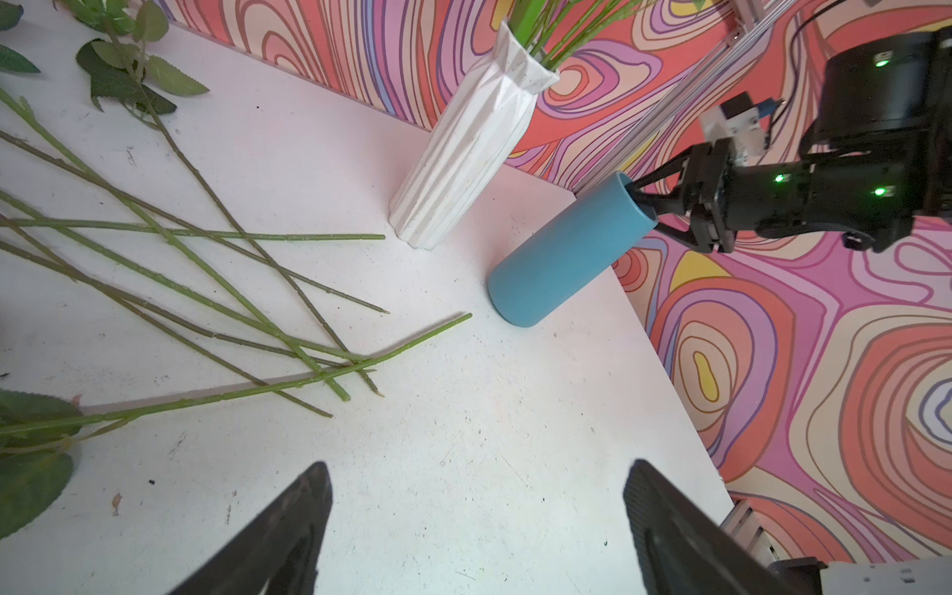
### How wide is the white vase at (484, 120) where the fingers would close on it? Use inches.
3 in.

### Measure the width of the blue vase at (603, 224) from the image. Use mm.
84 mm.

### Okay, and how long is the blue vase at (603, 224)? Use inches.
8 in.

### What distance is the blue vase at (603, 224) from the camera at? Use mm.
359 mm.

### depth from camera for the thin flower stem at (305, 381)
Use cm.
27 cm.

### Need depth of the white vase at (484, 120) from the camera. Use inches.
12 in.

